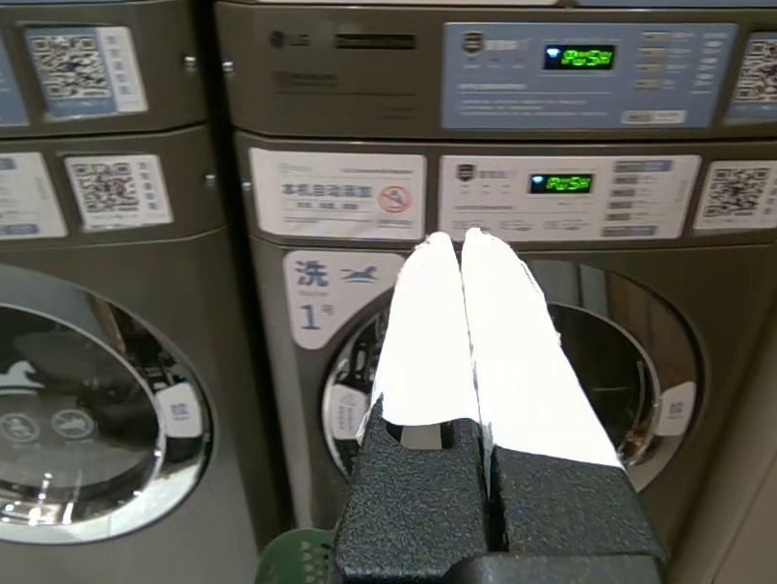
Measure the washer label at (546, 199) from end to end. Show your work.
Physical size ≈ 27.9 cm
Endpoints: (440, 199), (689, 199)
Size in pixels = 689 − 440 = 249 px
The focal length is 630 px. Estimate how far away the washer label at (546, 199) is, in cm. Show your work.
Depth = focal length × physical size / size in pixels = 630 × 27.9 / 249 = 70.6 cm
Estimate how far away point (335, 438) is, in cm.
91.1
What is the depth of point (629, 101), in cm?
63.4
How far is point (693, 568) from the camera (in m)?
1.154
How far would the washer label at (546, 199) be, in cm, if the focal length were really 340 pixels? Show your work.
Depth = focal length × physical size / size in pixels = 340 × 27.9 / 249 = 38.1 cm
